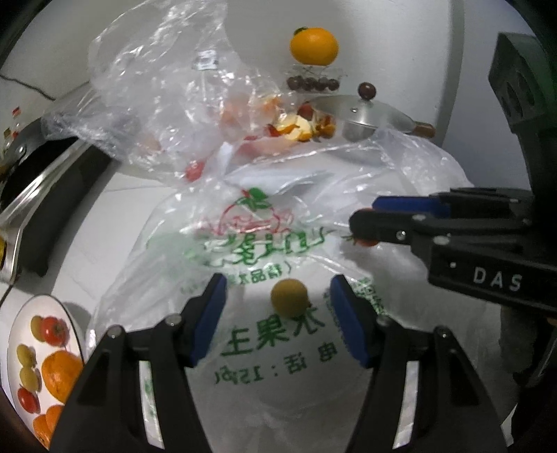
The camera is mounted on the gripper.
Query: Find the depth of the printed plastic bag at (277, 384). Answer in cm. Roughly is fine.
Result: About 10 centimeters.
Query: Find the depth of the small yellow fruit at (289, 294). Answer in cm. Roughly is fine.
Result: About 13 centimeters.
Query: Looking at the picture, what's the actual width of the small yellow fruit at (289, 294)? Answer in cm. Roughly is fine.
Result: About 2 centimeters.
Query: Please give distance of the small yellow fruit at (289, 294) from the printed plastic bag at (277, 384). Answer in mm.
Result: About 60 millimeters.
